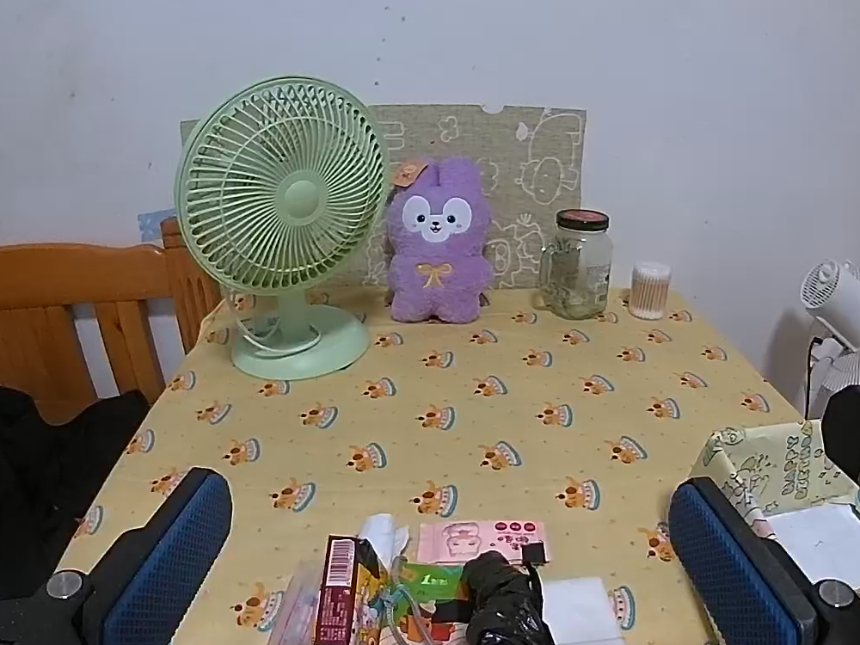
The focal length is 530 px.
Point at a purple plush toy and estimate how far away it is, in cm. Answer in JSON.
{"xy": [435, 219], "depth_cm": 67.7}
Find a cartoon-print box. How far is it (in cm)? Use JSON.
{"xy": [770, 471], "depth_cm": 32.2}
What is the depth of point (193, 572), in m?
0.085
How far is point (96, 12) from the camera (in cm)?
56.7
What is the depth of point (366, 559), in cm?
28.6
